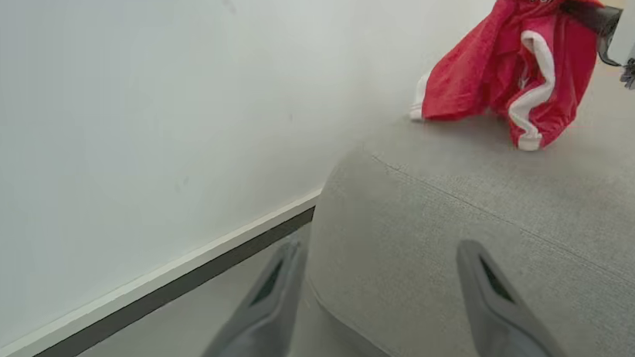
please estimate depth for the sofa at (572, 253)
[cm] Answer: 29 cm
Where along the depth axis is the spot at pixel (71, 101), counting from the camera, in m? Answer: 0.42 m
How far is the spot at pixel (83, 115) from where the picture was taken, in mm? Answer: 431 mm
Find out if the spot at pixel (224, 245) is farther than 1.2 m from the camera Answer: nope
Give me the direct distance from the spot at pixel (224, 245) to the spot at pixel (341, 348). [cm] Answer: 26 cm
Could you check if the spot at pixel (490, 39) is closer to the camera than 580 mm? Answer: yep
